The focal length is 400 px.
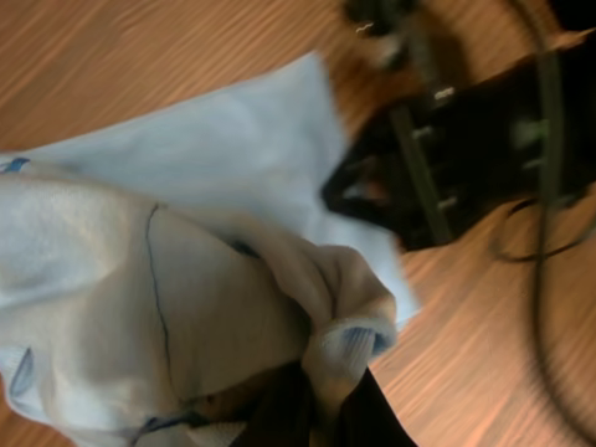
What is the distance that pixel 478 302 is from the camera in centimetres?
28.7

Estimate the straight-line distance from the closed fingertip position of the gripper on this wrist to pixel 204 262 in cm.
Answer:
11.4

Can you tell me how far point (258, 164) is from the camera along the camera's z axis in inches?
10.78

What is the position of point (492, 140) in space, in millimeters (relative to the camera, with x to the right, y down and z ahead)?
(80, -34, 159)

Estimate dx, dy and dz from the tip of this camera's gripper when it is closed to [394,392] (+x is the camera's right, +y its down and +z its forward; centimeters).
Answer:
(6.2, 8.7, 18.7)

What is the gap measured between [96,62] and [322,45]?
0.481 ft

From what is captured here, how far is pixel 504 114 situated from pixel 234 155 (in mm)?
171

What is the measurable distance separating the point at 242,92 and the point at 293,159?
56 mm

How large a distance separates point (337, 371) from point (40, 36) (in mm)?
289

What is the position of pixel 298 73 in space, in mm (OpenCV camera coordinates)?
(1, -102, 275)

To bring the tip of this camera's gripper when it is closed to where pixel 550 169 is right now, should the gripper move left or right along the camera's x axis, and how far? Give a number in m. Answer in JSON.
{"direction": "right", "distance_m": 0.091}

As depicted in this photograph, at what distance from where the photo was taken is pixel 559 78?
141 mm

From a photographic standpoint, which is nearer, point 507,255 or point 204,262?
point 204,262

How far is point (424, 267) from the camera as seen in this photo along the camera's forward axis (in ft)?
0.927

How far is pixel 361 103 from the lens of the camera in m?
0.279

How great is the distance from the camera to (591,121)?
5.31 inches

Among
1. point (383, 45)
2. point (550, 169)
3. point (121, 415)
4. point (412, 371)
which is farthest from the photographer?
point (412, 371)

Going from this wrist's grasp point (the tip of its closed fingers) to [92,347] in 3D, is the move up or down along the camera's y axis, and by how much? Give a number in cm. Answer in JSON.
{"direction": "down", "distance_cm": 2.0}

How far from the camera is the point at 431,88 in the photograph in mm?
189

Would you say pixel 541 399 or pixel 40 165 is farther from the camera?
pixel 541 399

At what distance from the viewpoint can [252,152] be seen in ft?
0.897

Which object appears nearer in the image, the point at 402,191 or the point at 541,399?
the point at 402,191

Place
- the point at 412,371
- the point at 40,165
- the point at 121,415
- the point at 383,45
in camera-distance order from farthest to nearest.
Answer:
the point at 412,371
the point at 40,165
the point at 383,45
the point at 121,415

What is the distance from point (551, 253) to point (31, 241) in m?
0.333

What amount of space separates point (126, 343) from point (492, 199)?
0.569ft

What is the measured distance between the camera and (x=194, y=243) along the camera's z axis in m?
0.201

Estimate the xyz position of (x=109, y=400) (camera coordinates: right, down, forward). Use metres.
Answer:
(-0.076, 0.072, 0.170)
